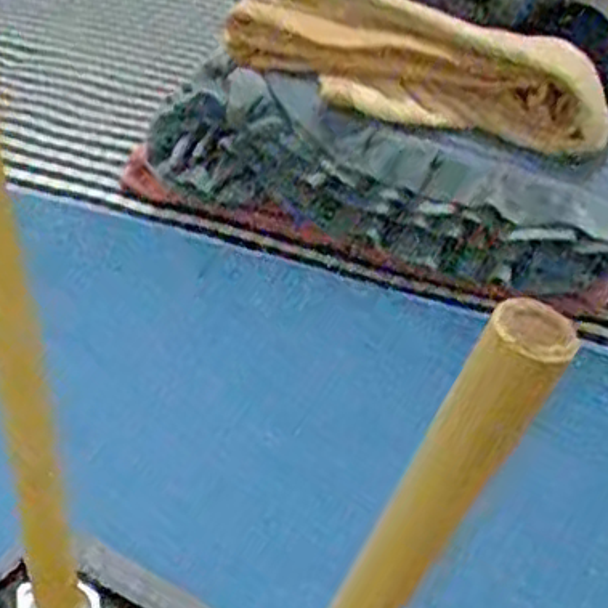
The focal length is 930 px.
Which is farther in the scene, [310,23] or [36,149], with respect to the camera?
[36,149]

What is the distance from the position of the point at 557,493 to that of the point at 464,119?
33.5 cm

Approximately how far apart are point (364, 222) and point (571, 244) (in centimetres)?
18.2

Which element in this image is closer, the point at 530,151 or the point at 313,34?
the point at 530,151

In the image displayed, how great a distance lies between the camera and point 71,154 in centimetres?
102.2

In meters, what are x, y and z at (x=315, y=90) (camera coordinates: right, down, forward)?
(0.009, -0.179, 0.792)

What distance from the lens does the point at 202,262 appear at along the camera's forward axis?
0.898 m

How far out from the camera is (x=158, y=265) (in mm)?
919

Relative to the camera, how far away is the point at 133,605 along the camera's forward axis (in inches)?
21.80

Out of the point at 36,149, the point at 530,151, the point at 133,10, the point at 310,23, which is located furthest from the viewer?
the point at 133,10

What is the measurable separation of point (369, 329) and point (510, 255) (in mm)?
151

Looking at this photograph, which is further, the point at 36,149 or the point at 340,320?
the point at 36,149

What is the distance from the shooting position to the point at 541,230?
78.0 centimetres

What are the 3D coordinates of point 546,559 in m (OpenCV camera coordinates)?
(0.215, 0.227, 0.817)

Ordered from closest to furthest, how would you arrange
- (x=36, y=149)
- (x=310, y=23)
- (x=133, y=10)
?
1. (x=310, y=23)
2. (x=36, y=149)
3. (x=133, y=10)

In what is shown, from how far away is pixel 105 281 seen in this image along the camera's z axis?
94.8 centimetres

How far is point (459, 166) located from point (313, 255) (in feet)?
0.572

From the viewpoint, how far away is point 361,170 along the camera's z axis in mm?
812

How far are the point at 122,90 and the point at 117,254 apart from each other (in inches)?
11.96

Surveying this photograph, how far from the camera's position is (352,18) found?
0.838 metres

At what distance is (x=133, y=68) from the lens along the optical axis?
1.211 m

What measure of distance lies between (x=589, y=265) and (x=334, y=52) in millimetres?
304

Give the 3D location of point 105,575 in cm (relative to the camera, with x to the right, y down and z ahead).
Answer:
(-12.4, 16.8, 56.5)
